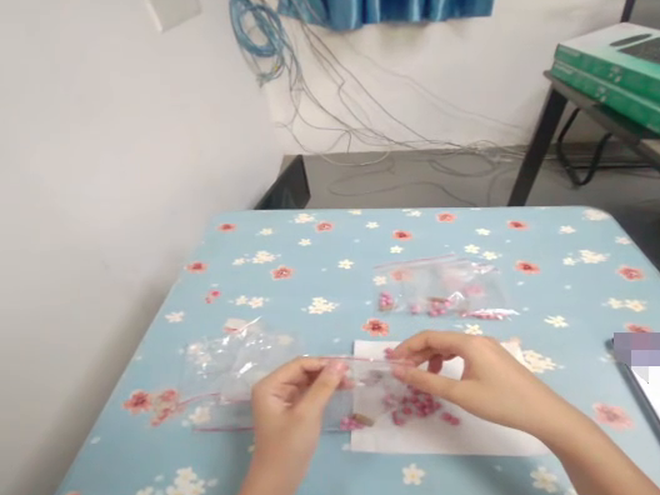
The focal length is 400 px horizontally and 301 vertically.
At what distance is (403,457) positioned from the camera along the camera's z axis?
338mm

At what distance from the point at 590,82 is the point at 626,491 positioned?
934 mm

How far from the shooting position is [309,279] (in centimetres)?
51.1

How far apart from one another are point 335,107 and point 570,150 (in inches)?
46.63

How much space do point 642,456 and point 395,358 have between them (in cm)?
22.3

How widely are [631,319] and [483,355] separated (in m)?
0.253

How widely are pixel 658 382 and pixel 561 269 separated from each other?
6.96 inches

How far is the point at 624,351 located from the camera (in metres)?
0.384

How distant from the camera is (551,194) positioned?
1741 millimetres

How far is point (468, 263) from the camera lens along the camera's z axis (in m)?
0.498

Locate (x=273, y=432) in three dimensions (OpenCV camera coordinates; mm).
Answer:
(-39, 172, 289)

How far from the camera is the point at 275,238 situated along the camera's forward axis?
584mm

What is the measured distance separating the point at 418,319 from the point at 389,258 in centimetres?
12.1

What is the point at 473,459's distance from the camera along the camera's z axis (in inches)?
13.05

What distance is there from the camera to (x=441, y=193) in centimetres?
175.6

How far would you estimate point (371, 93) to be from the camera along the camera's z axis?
1807mm

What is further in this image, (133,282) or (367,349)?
(133,282)

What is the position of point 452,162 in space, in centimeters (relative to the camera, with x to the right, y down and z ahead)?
(62.7, -58.0, 197.9)

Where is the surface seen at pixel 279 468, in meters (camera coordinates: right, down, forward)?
(-0.033, 0.199, 0.280)
